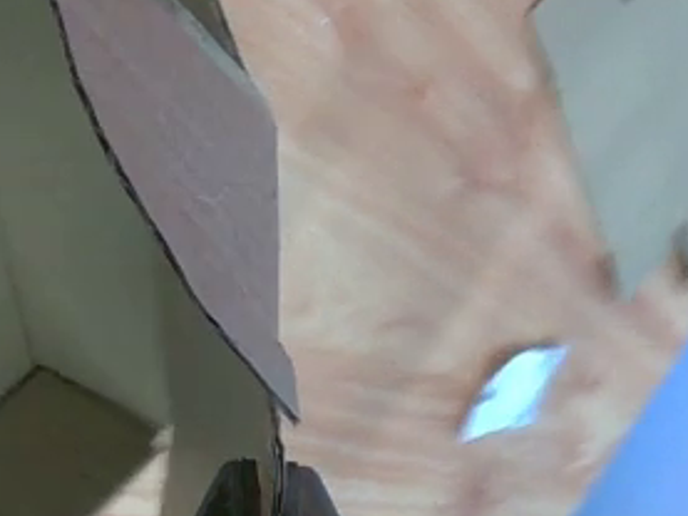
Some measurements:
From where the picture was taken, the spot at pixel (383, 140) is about 40.3 centimeters away.
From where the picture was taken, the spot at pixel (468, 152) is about 44.7 centimeters away.
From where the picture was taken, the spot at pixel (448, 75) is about 41.4 centimeters away.
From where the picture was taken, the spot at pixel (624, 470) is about 78.7 centimeters away.
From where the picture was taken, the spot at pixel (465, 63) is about 41.8 centimeters away.
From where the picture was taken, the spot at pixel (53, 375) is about 31.7 centimeters away.
